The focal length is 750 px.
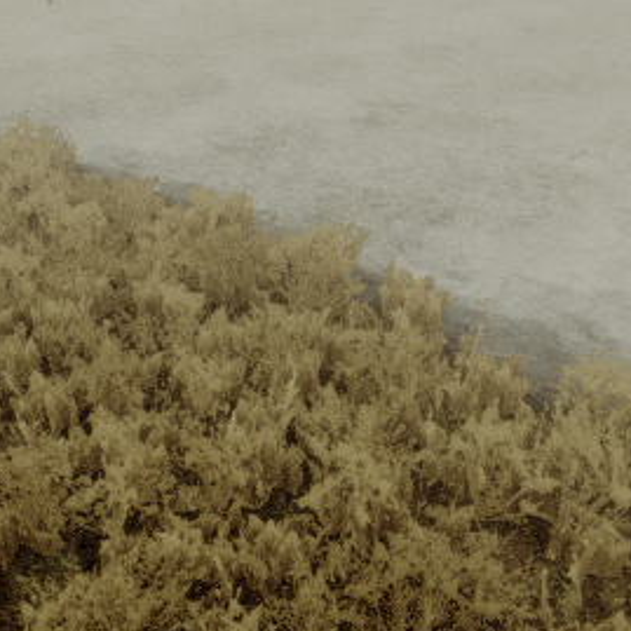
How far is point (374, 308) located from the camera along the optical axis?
630 centimetres

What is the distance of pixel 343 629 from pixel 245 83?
9.04 metres

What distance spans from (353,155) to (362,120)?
3.95ft

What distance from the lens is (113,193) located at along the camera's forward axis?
649 centimetres

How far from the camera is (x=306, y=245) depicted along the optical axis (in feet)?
19.4

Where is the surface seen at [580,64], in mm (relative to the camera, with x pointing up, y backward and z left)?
(3916, -12361, -3960)

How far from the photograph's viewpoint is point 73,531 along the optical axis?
4.20 m

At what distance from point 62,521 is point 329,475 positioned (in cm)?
147

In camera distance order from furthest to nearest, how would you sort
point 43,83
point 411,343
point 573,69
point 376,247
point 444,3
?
1. point 444,3
2. point 573,69
3. point 43,83
4. point 376,247
5. point 411,343

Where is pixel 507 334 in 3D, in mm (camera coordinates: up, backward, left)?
(-128, -6235, -1431)

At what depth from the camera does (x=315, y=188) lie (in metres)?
8.31

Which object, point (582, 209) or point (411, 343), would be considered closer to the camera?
point (411, 343)

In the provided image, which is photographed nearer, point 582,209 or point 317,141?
point 582,209

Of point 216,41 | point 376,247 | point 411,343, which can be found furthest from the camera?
point 216,41

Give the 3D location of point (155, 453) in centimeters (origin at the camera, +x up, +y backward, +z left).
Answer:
(-81, -438, 96)

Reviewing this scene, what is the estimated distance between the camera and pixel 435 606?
3.72 m

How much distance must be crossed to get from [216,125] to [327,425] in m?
6.32

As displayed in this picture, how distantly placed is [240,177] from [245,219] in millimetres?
1543

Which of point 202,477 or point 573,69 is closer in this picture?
point 202,477

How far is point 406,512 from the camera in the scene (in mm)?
4146

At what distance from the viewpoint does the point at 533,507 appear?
4331 mm

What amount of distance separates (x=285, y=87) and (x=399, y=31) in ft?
12.6

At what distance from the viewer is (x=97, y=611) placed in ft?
10.5
